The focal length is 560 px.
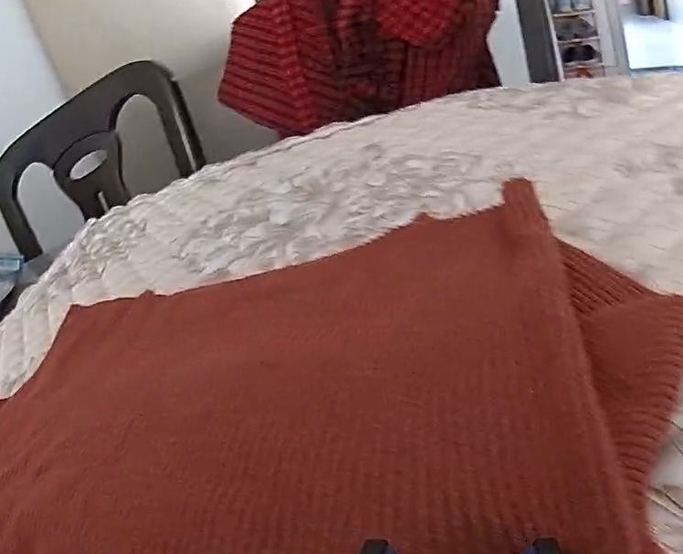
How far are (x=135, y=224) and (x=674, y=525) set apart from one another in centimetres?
56.3

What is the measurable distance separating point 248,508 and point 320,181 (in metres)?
0.305

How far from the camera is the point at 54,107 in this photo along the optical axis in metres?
1.177

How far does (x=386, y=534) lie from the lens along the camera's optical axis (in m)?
0.132

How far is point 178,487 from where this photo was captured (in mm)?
182

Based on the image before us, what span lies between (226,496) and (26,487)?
13.9 cm

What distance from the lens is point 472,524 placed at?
4.83 inches

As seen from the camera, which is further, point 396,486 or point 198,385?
point 198,385

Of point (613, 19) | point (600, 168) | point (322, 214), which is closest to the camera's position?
point (600, 168)

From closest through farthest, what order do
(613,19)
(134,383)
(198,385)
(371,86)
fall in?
(198,385) → (134,383) → (371,86) → (613,19)

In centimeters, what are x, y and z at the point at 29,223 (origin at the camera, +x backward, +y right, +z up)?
(-90.4, -56.2, 12.9)

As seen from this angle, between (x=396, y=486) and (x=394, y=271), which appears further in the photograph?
(x=394, y=271)

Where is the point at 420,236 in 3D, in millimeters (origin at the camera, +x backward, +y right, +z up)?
(-259, 36, 19)

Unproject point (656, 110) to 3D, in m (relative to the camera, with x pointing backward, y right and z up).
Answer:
(-0.343, 0.210, 0.130)

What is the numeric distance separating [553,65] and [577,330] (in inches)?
25.49

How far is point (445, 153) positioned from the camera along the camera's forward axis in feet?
1.247

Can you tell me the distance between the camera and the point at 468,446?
0.143 metres

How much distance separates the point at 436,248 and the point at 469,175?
110 millimetres

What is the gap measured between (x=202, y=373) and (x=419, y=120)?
31.6 centimetres

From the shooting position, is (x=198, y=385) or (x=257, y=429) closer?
(x=257, y=429)

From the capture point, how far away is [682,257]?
199 mm

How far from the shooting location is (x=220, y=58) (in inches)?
42.00

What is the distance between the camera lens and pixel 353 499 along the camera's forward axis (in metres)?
0.145
